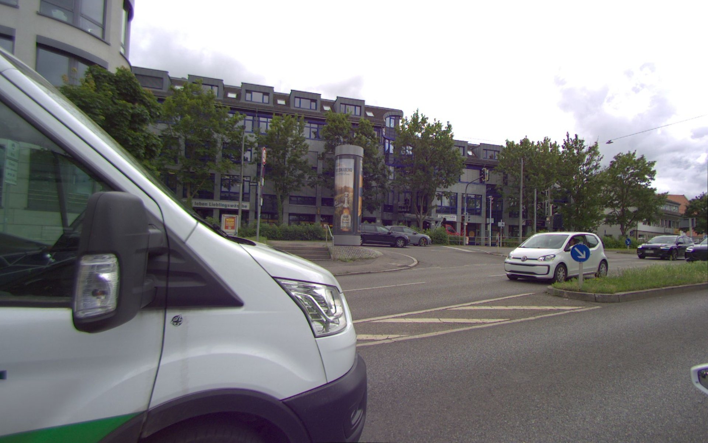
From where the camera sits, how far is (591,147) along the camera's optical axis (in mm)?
47424

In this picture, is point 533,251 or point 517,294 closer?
point 517,294

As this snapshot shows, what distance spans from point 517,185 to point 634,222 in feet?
75.1

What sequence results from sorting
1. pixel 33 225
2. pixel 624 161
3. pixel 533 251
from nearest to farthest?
1. pixel 33 225
2. pixel 533 251
3. pixel 624 161

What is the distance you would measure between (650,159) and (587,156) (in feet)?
32.1

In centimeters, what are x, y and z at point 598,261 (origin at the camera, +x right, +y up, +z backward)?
(764, -114, -1149)

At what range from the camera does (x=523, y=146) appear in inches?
1791

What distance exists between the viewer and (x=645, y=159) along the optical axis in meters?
49.5

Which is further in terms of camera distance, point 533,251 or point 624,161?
point 624,161

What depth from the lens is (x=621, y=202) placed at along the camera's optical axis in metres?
50.6

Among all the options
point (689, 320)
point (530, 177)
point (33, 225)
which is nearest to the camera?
point (33, 225)

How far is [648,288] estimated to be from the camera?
831cm

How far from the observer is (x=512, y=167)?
46.2m

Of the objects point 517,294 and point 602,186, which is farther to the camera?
point 602,186

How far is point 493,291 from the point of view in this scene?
8412 millimetres

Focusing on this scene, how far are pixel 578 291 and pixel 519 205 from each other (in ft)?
133

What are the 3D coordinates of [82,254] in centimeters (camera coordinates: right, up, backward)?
(-125, -13, -165)

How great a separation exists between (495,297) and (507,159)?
41.8 m

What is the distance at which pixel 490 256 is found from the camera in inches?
753

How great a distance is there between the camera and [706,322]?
19.1ft

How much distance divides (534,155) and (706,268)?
136 feet

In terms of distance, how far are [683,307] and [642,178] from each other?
181 feet

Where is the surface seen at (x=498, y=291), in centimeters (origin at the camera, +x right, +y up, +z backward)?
(324, -148, -831)
